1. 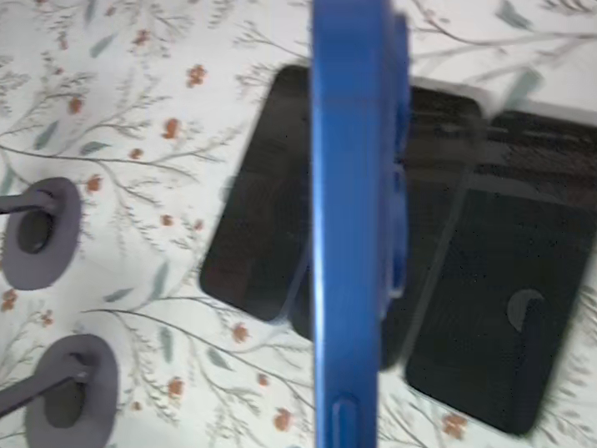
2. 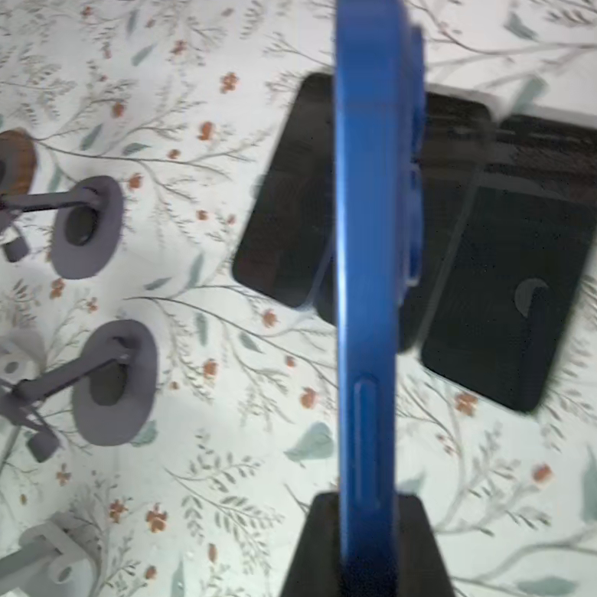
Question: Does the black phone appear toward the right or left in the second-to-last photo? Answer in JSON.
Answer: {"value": "right"}

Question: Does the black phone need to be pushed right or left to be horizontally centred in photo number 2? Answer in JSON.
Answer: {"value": "left"}

